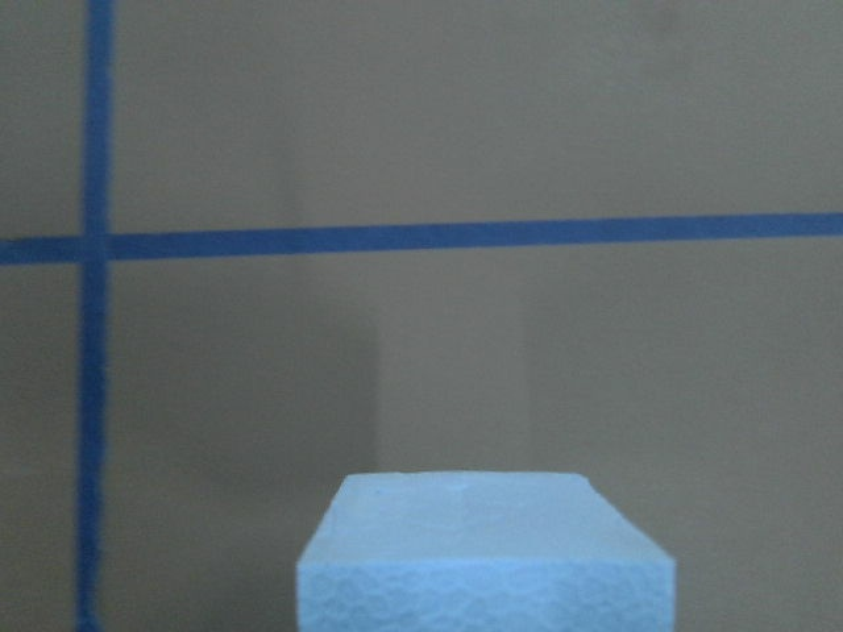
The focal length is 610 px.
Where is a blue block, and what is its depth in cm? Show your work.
Pixel: (426, 552)
Edge pixels: (304, 551), (663, 551)
Size in the image = 663 − 304 = 359 px
Physical size ≈ 7.6 cm
Depth = focal length × physical size ÷ size in the image = 610 × 7.6 ÷ 359 = 12.9 cm
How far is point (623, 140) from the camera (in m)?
0.251
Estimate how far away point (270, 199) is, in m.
0.240
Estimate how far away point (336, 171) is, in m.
0.242
